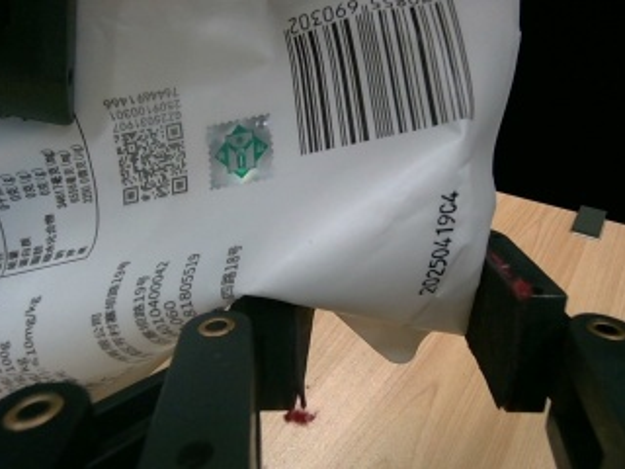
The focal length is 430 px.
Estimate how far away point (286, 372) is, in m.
0.077
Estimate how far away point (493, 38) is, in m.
0.064
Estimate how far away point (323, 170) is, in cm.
7.1
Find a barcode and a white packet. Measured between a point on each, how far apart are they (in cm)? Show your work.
Barcode: at (381, 85), depth ≈ 6.8 cm
White packet: at (264, 169), depth ≈ 7.3 cm
Gap in the image plane ≈ 2.3 cm
Depth gap = 7.3 - 6.8 = 0.5 cm
Straight-line distance = √(gap in the image plane² + depth gap²) = √(2.3² + 0.5²) = 2.4 cm
